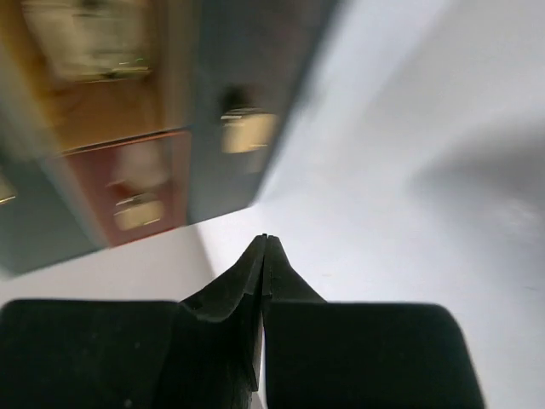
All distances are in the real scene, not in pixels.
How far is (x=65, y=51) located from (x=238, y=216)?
0.334 metres

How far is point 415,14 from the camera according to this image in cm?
14.2

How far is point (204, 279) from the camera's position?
79.0 cm

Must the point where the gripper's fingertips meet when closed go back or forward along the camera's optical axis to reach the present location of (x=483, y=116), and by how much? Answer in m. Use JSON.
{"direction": "back", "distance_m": 0.022}

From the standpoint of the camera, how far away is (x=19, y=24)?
0.120 metres

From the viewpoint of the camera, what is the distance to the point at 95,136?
183mm

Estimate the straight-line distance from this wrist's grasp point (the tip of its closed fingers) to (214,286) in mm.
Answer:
61

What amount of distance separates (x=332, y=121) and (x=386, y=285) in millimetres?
109

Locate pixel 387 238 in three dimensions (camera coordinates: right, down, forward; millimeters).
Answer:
(63, 21, 195)

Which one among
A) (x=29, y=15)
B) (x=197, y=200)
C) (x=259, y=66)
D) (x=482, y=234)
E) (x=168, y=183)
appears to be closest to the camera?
(x=29, y=15)

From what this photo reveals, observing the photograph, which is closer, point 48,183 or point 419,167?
point 419,167

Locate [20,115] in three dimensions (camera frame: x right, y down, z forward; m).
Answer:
(-0.119, -0.040, 0.152)

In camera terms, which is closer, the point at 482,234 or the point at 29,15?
the point at 29,15

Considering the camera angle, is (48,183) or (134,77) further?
(48,183)

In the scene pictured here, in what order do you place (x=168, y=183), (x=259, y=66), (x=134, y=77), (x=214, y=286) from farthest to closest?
1. (x=168, y=183)
2. (x=259, y=66)
3. (x=134, y=77)
4. (x=214, y=286)

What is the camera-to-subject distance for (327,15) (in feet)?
0.585

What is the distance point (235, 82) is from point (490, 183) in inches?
5.53

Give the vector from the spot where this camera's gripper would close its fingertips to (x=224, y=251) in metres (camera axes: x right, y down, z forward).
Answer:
(-0.091, 0.067, 0.434)

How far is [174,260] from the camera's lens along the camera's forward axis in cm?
79.3

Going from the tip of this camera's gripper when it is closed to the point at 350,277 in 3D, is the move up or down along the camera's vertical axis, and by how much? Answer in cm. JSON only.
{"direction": "down", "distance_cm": 3.5}

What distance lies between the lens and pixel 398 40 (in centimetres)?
15.4

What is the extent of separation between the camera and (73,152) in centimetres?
18.7

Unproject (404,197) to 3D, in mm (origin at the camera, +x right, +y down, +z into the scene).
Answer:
(65, -3, 175)

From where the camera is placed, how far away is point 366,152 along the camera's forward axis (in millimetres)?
193

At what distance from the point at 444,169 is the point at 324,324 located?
13.8 centimetres

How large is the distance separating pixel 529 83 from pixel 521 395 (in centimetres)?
12.9

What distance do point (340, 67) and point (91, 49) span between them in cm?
12.9
